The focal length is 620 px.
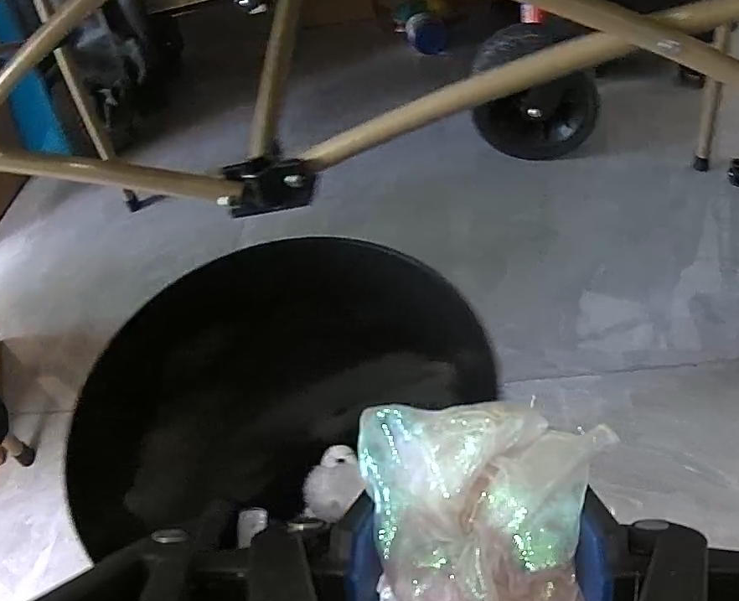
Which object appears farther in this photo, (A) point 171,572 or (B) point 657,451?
(B) point 657,451

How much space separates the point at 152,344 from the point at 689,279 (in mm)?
552

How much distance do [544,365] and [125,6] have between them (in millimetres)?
684

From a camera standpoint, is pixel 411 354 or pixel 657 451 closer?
pixel 411 354

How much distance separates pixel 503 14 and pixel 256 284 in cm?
99.5

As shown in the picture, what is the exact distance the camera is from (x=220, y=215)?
2.762 ft

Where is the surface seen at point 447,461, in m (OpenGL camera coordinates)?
(0.015, -0.031, -0.117)

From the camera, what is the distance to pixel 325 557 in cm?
9.2

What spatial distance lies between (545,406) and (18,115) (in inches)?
40.74

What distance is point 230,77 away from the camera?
1146mm

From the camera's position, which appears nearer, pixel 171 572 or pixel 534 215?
pixel 171 572

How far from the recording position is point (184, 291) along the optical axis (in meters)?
0.347

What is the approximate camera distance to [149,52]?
784 millimetres

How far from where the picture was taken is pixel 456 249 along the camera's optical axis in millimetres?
711

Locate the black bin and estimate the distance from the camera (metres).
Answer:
[284,332], 0.397 metres

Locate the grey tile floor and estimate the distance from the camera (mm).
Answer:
[645,291], 622 mm

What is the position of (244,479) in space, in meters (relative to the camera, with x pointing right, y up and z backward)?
(-0.097, -0.131, -0.448)

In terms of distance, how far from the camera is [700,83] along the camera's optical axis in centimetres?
88.1

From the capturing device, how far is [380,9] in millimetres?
1207
